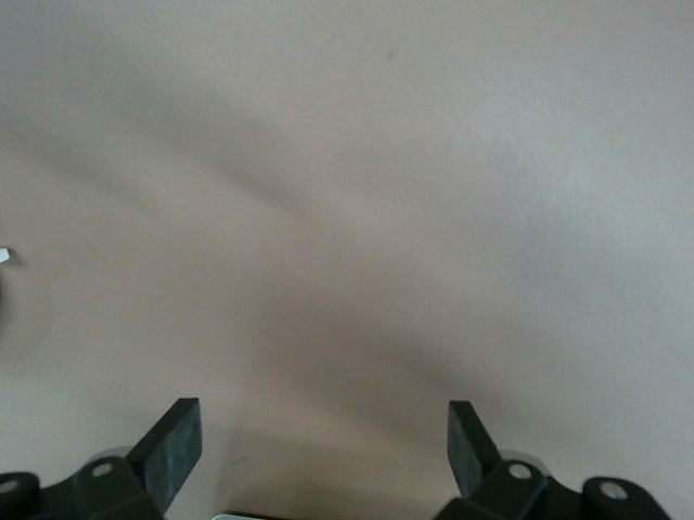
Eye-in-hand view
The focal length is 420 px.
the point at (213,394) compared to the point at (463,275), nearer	The point at (463,275).
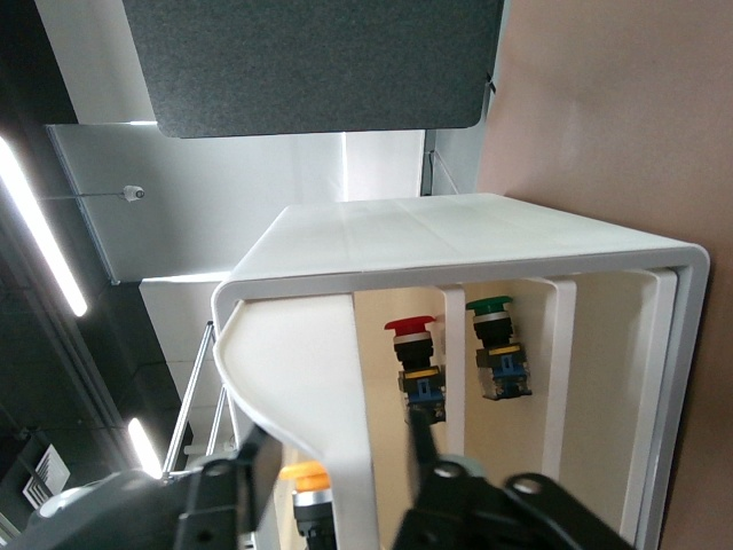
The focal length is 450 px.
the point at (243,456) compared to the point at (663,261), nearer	The point at (243,456).
